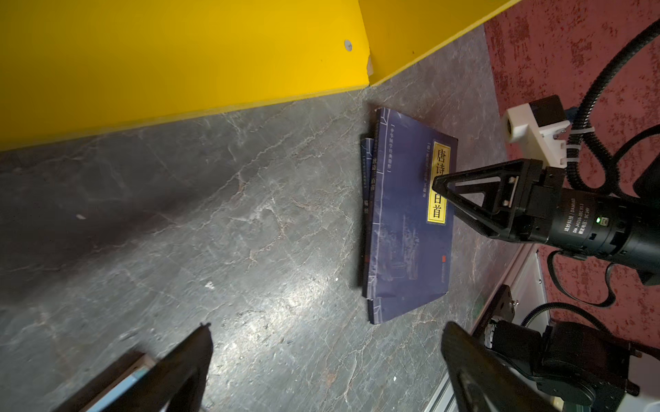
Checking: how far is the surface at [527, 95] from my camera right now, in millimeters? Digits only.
475

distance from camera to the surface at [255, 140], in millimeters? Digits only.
185

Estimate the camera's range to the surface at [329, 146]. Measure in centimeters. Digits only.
22.5

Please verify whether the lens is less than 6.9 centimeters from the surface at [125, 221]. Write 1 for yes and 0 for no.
0

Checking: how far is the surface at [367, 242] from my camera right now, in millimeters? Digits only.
238

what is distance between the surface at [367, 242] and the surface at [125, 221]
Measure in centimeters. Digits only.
19.2

